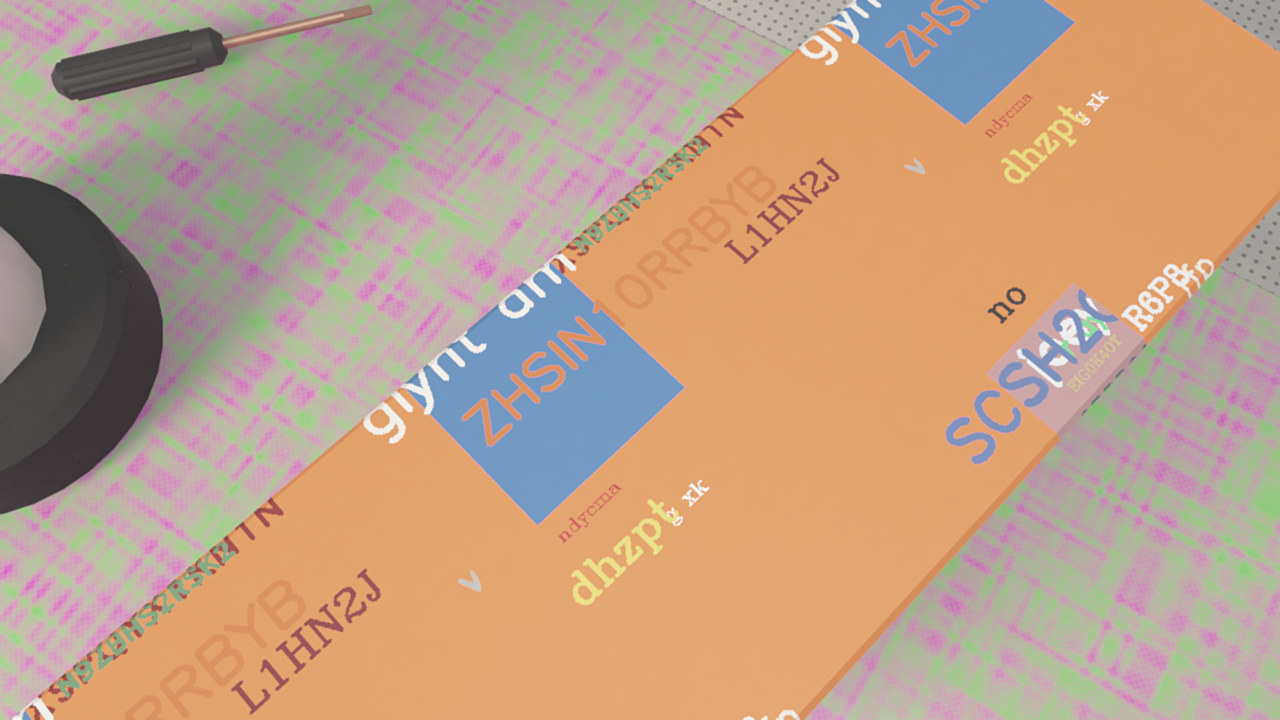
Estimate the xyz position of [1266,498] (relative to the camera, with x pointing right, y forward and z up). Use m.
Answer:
(0.191, 0.333, -0.042)

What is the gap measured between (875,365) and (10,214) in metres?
0.307

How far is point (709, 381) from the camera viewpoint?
0.415 feet

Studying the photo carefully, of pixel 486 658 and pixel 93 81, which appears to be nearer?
pixel 486 658

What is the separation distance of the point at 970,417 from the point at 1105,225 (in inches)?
1.24

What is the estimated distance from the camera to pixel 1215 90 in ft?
0.464

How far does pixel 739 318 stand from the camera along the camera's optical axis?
0.130 metres

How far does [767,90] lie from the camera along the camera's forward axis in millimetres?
142

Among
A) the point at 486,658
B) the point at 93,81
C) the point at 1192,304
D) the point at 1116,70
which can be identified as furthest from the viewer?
the point at 93,81

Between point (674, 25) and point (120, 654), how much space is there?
0.335 metres

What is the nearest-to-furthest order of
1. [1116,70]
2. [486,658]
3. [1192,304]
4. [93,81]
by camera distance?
[486,658], [1116,70], [1192,304], [93,81]

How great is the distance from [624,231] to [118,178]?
12.19 inches

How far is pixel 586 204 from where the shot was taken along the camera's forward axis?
37.5cm

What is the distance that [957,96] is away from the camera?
0.141 m

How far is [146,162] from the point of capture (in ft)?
1.259

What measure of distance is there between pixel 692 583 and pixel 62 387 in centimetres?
26.1

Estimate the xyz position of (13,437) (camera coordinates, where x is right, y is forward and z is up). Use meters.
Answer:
(-0.177, 0.308, -0.022)

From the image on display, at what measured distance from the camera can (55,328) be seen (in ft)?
1.053

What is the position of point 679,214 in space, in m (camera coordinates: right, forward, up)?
(0.005, 0.135, 0.018)

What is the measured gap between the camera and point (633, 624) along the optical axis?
0.381ft

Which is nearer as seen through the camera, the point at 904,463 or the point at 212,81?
the point at 904,463

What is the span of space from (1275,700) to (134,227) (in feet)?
1.269

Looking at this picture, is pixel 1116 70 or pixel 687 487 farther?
pixel 1116 70
